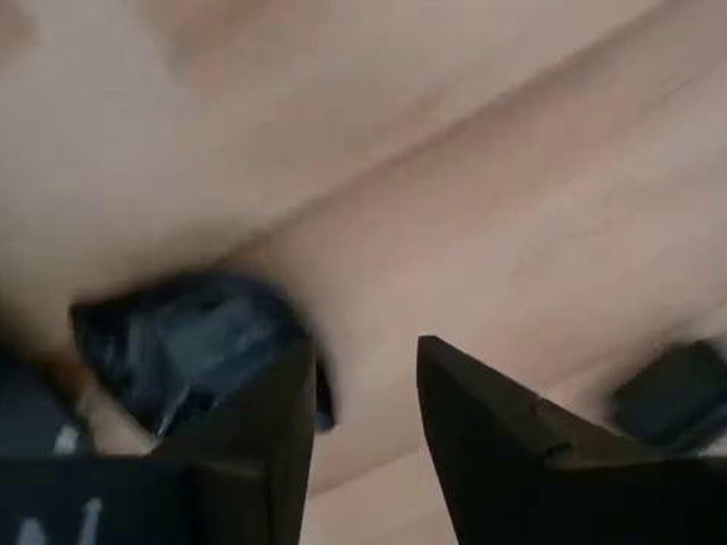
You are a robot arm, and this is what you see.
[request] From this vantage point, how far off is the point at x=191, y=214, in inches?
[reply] 7.3 inches
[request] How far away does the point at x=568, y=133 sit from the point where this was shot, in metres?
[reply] 0.195 metres
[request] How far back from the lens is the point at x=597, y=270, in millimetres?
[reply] 224 millimetres
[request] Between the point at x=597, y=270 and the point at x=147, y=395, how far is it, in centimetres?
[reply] 19.6 centimetres
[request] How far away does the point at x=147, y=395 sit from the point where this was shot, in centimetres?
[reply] 18.2 centimetres
